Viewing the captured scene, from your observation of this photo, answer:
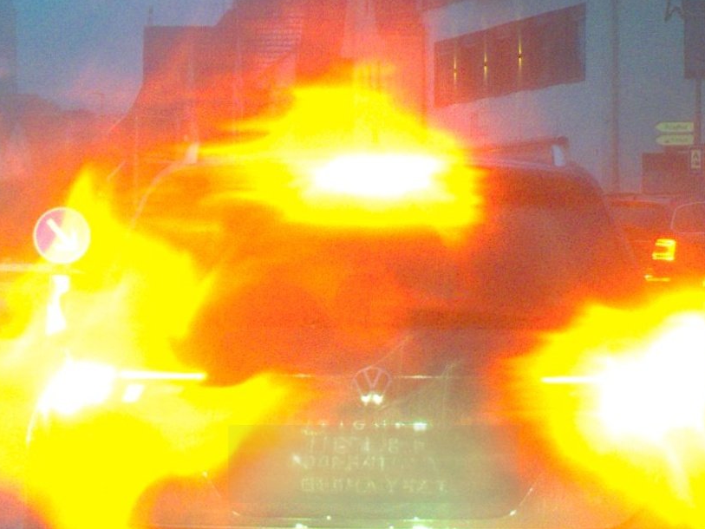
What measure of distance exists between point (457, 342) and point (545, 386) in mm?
236

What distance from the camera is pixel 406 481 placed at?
7.07 m

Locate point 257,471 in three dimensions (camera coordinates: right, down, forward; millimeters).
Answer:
(-228, 492, 7112)

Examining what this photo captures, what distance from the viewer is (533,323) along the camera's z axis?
7075 millimetres

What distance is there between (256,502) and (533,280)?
85cm

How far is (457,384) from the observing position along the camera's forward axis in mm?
7085

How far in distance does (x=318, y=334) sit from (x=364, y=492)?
0.39 meters

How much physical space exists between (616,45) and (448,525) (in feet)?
195

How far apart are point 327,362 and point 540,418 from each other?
53 centimetres

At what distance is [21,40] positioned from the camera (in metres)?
22.3

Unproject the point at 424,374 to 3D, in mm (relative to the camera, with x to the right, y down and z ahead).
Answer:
(173, 260, 7110)

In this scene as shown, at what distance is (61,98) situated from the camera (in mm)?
22261

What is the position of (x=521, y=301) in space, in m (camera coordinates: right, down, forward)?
(0.40, 0.09, 7.08)

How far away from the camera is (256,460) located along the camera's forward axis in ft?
23.3

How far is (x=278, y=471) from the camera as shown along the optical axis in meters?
7.10

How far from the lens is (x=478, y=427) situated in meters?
7.11

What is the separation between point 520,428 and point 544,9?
211ft

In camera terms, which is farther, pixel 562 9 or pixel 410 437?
pixel 562 9

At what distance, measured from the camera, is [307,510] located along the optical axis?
7.11m

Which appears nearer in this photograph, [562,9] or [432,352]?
[432,352]

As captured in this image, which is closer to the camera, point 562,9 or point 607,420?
point 607,420
